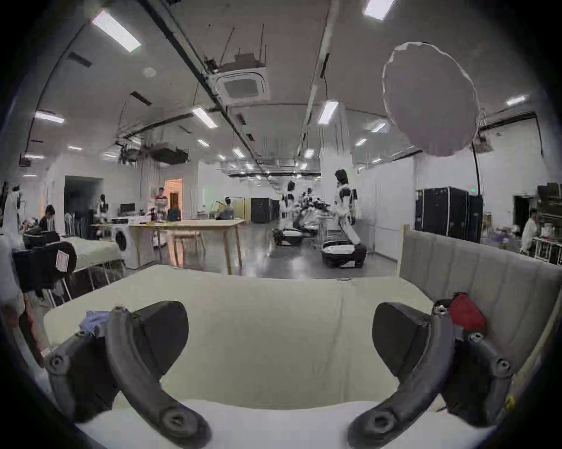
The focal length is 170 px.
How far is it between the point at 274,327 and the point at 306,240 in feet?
13.501

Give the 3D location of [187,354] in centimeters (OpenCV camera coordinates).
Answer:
(-31.2, 43.3, 38.2)

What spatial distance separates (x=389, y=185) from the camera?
2505 mm

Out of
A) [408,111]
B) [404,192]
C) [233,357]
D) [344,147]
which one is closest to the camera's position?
[233,357]

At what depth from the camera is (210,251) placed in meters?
3.478

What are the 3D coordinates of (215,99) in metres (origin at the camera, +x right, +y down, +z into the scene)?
(-1.577, -3.031, 3.067)

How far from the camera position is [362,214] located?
3402mm

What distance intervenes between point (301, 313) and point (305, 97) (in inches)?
258.17

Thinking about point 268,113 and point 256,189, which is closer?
point 268,113

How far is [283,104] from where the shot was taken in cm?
536.6

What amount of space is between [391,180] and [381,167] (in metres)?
0.375

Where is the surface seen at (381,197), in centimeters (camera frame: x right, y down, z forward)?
(190.1, -52.0, 276.4)

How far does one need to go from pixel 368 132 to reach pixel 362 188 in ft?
18.017

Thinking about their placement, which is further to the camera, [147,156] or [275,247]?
[147,156]

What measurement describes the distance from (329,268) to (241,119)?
7215 millimetres

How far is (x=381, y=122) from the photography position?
18.639ft

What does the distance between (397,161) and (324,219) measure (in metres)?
2.185

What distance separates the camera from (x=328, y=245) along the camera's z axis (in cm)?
262.0

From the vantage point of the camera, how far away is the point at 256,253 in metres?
3.393

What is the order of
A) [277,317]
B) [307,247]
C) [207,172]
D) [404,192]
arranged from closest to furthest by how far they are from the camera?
[277,317] → [404,192] → [307,247] → [207,172]

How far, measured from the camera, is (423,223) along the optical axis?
3.185 m

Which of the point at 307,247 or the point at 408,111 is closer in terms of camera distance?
the point at 408,111

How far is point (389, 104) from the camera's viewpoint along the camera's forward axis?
0.911 m
